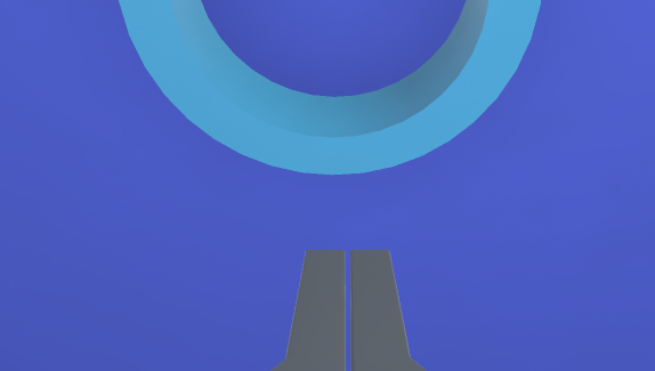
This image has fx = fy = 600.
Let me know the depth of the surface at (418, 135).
162 mm

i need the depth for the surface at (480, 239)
215 mm

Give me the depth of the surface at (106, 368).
266 mm

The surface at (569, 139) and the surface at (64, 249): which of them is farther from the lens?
the surface at (64, 249)

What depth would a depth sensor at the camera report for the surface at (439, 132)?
162 mm

